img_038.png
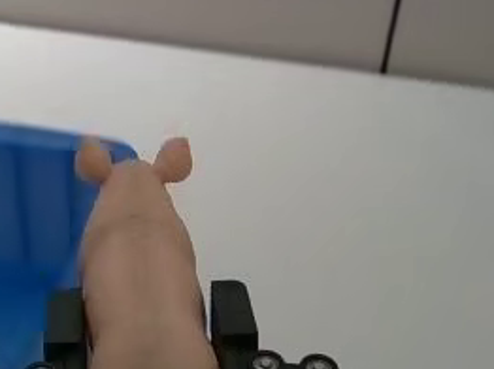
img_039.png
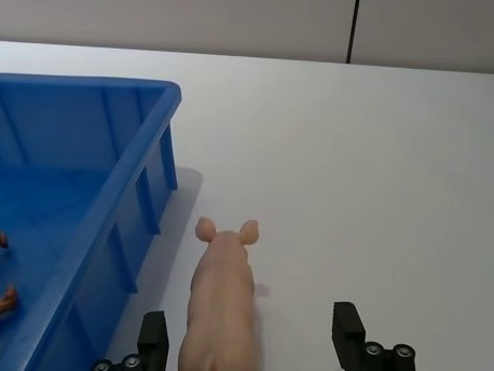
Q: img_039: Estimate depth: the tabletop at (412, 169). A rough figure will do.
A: 33 cm.
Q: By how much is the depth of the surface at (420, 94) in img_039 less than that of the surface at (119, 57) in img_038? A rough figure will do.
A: 10 cm.
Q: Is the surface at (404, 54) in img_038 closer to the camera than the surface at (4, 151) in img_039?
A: No.
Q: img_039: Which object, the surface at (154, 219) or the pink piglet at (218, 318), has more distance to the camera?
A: The surface at (154, 219).
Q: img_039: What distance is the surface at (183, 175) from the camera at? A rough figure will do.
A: 32 cm.
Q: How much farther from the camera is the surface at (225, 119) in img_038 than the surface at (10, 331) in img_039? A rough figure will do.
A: 26 cm.
